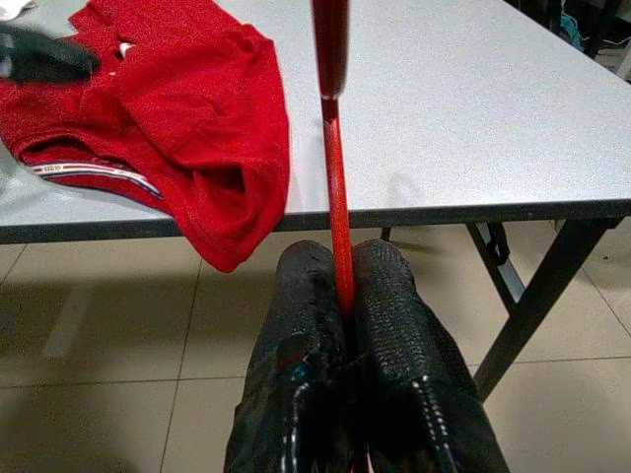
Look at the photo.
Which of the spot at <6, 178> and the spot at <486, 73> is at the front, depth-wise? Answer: The spot at <6, 178>
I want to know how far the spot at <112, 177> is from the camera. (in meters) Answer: 0.267 meters
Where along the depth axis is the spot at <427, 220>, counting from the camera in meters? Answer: 0.268 meters
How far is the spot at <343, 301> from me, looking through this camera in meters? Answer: 0.071 meters
